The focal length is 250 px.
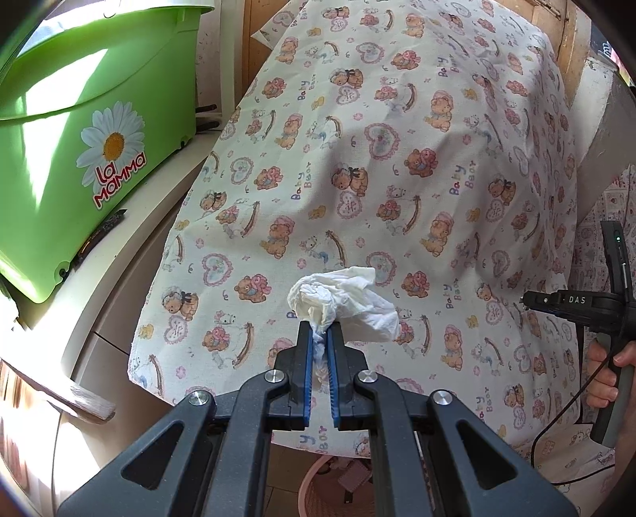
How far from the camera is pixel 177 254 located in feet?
0.729

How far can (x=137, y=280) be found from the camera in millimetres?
252

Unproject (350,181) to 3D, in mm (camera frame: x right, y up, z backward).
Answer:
(33, 81, -225)

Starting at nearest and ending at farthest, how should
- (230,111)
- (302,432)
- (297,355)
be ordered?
(297,355)
(302,432)
(230,111)

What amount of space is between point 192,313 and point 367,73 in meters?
0.307

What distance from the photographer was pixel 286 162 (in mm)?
245

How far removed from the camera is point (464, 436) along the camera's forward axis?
48 mm

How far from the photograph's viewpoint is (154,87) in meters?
0.203

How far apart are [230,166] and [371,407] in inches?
11.22

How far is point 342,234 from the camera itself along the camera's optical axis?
25.0 cm

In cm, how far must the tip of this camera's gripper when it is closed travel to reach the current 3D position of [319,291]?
2.7

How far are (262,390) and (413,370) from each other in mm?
169

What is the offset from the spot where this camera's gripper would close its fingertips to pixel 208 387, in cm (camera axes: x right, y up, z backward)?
(-8.7, -6.3, -3.4)

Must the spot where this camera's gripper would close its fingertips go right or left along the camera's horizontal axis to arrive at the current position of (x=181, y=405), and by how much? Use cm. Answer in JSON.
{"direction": "left", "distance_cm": 4.2}

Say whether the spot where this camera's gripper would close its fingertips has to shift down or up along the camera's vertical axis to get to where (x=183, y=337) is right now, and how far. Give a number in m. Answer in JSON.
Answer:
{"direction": "down", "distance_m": 0.029}

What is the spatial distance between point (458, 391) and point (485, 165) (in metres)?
0.220

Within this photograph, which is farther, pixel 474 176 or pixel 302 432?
pixel 474 176

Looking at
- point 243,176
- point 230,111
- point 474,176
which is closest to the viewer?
point 474,176

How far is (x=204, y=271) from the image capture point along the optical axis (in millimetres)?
225

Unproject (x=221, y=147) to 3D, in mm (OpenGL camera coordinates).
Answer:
(-125, 154, -277)

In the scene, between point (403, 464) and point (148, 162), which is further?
point (148, 162)

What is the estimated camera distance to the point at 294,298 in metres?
0.121

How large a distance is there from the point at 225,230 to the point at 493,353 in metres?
0.317

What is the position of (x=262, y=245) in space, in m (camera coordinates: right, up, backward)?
(-0.055, 0.021, -0.245)

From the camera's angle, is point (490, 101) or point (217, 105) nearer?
point (490, 101)

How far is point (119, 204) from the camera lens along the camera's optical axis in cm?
25.0

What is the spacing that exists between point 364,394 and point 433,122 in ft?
0.767
